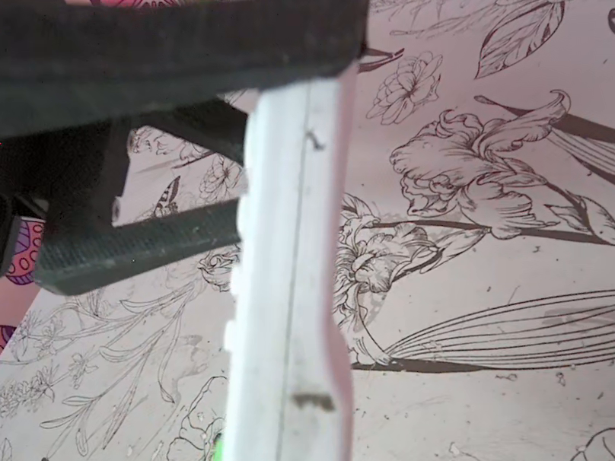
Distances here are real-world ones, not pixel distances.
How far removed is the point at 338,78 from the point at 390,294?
0.805 ft

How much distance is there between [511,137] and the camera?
332 mm

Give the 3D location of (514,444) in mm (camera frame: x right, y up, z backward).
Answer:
(94, -93, -235)

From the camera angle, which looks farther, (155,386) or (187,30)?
(155,386)

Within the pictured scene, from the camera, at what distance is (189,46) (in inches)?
2.74

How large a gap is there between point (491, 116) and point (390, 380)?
17.5 centimetres

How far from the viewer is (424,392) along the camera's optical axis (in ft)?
0.885

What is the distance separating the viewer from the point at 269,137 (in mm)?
77

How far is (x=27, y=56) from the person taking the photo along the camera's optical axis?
2.44 inches

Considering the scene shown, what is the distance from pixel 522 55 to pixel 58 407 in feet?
1.451

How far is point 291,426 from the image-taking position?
2.60 inches

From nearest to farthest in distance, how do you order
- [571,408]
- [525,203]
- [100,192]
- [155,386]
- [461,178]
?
1. [100,192]
2. [571,408]
3. [525,203]
4. [461,178]
5. [155,386]

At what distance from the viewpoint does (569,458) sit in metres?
0.222

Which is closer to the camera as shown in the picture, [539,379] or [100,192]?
[100,192]

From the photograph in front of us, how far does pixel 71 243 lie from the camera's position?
0.127m

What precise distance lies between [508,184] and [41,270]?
265 millimetres

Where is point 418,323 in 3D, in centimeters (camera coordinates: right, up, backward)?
(6.2, -5.1, -29.4)

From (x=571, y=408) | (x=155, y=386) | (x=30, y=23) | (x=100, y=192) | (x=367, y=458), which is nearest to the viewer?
(x=30, y=23)

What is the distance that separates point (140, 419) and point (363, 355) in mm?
182

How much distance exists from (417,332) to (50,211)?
213 millimetres

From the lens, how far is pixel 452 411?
257 millimetres

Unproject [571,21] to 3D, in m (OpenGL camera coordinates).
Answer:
(0.166, 0.122, -0.359)

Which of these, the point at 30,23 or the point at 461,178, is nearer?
the point at 30,23
